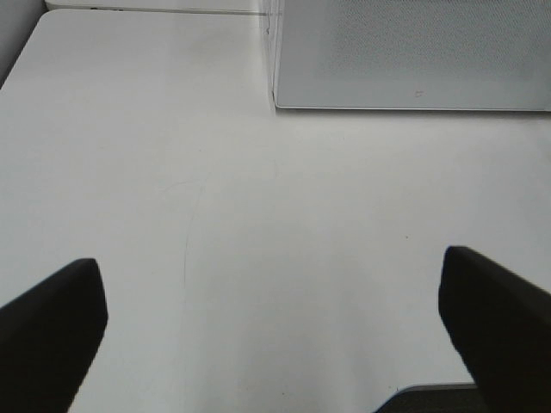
Please tell me the depth of the spot at pixel (521,51) as seen from the camera. Give it in mm. Number only.
Answer: 485
Depth-wise, how much farther is the spot at pixel (269,14) than the spot at pixel (72,146)? Give it in mm. Number only.
Answer: 95
How much farther away does the spot at pixel (331,217) sit than the spot at pixel (209,385)? Give it in mm. Number only.
Answer: 114
What distance separates the spot at pixel (424,273) from the camera? Give it in mm. Number only.
Answer: 405
Let me know the depth of the spot at pixel (442,246). Give it in mm. Number only.
Answer: 426
